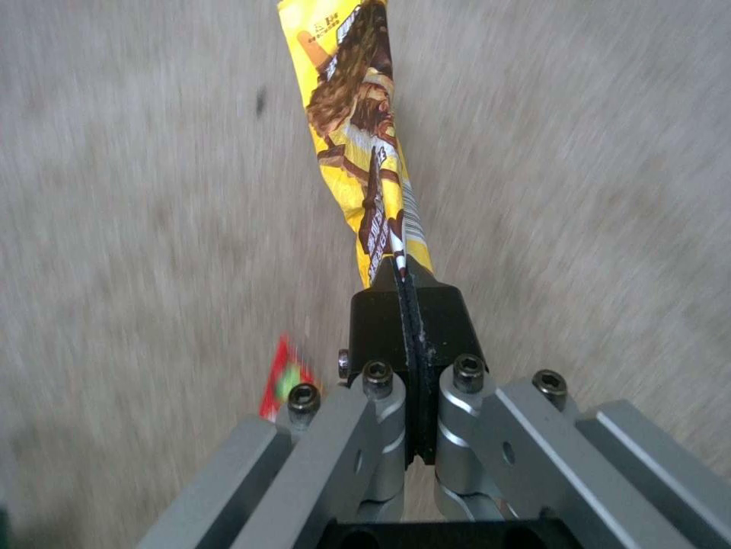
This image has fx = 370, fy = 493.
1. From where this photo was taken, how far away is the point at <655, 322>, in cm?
Estimated at 23 centimetres.
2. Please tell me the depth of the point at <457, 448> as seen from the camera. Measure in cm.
Depth: 10 centimetres.
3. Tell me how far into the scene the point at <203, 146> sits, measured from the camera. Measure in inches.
Close to 10 inches.
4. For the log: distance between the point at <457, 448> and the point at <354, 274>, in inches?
The distance is about 6 inches.
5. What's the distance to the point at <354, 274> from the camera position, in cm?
It's about 23 centimetres away.
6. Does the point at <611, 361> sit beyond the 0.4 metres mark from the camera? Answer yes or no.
no
